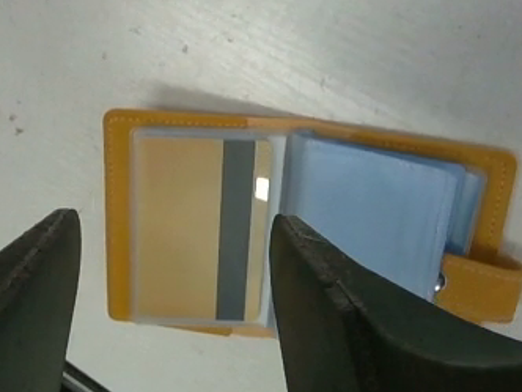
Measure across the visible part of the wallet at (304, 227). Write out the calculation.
Physical size ≈ 15.5 cm
Opposite edges: (106, 218), (501, 237)
Size in the image = √((501 - 106)² + (237 - 218)²) = 395 px
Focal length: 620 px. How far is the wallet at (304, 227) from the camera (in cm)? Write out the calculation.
Depth = focal length × physical size / size in the image = 620 × 15.5 / 395 = 24.3 cm
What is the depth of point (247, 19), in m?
0.244
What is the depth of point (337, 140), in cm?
23.8
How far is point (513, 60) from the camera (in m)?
0.211
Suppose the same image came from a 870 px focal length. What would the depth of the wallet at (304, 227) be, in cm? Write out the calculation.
Depth = focal length × physical size / size in the image = 870 × 15.5 / 395 = 34.1 cm
